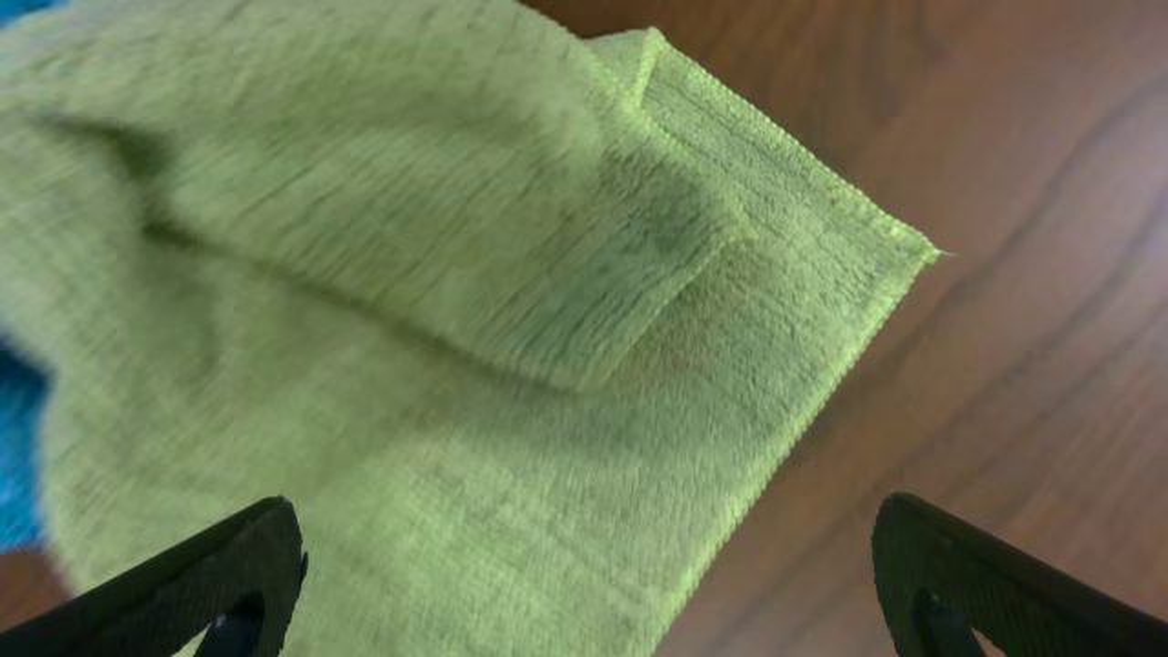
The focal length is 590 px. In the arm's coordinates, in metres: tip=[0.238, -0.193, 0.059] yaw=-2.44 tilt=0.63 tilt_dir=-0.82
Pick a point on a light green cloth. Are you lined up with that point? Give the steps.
Light green cloth: at (444, 283)
Where the gripper would land if it went straight down: (586, 501)
Gap right in the picture ≈ -0.037 m
Gap up in the picture ≈ 0.056 m
Picture right, in the arm's axes = (cos(yaw), sin(yaw)) = (cos(-2.44), sin(-2.44)) = (-0.764, -0.645)
Picture up, in the arm's axes = (-sin(yaw), cos(yaw)) = (0.645, -0.764)
Move = gap right * picture right + gap up * picture up = -0.037 * (-0.764, -0.645) + 0.056 * (0.645, -0.764) = (0.064, -0.019) m
Goal = tip + move = (0.238, -0.193) + (0.064, -0.019) = (0.302, -0.212) m
Distance to move = sqrt(0.064^2 + (-0.019)^2) = 0.067 m
Lined up (within 0.02 m)? 0.067 >= 0.02, so no
